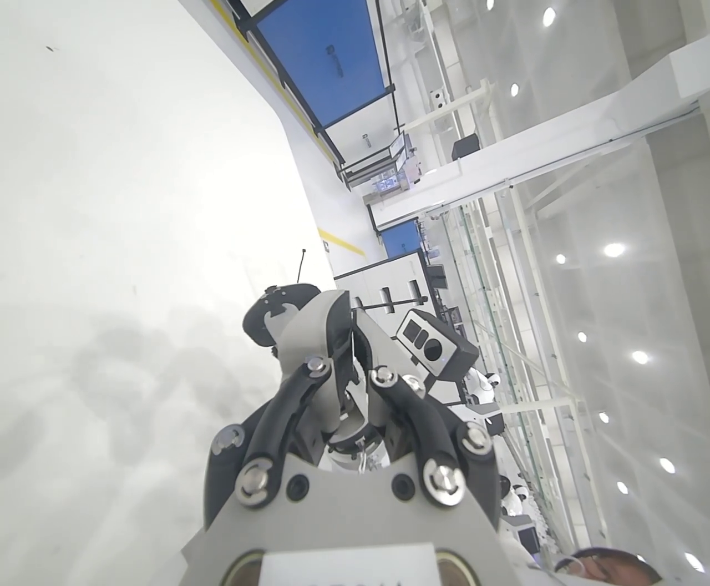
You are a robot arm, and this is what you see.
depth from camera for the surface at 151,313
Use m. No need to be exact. 0.2 meters or so.
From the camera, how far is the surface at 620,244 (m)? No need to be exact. Approximately 2.9 meters.
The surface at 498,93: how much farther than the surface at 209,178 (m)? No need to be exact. About 3.6 meters further away.
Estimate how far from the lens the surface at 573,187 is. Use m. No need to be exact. Somewhere near 3.3 meters.
